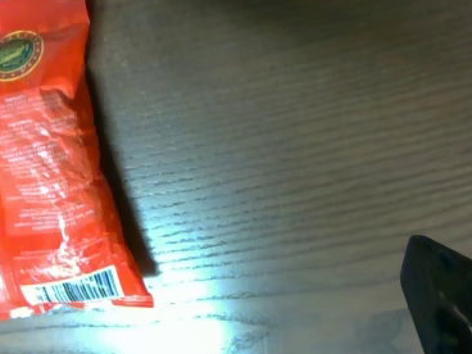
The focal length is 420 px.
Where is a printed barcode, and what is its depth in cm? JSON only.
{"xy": [92, 286], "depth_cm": 19.2}
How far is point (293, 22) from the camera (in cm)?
19.9
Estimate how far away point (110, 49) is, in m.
0.205
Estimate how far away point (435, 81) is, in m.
0.200
